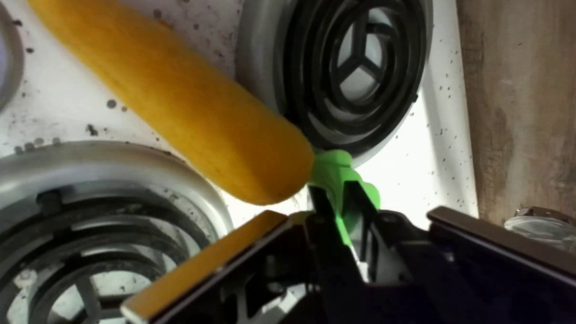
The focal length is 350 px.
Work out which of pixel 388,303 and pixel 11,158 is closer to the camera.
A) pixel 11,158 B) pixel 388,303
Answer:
B) pixel 388,303
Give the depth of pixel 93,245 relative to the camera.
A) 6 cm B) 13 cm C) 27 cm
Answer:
B) 13 cm
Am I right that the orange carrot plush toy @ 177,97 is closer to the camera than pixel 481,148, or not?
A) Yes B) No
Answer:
A) Yes
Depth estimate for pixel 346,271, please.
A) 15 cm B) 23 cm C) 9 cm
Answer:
C) 9 cm
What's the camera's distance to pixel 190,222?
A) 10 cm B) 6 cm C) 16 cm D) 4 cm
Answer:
C) 16 cm
